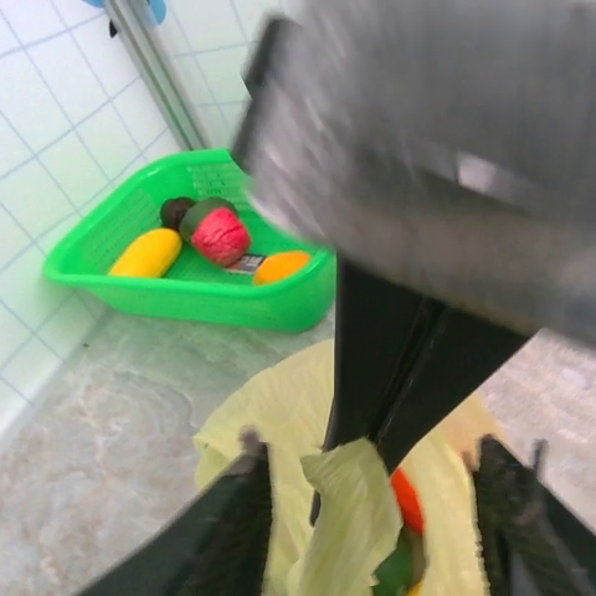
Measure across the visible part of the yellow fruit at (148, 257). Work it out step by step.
Physical size ≈ 5.4 cm
Edge pixels: (132, 243), (165, 271)
Size in pixels = √((165 − 132)² + (271 − 243)²) = 43 px
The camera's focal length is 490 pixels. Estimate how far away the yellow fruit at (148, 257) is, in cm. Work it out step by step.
Distance = focal length × physical size ÷ size in pixels = 490 × 5.4 ÷ 43 = 61.5 cm
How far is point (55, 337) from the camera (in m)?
0.605
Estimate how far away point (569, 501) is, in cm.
34.0
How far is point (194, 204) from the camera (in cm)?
68.5
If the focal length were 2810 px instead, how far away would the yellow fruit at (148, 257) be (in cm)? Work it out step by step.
Distance = focal length × physical size ÷ size in pixels = 2810 × 5.4 ÷ 43 = 352.9 cm
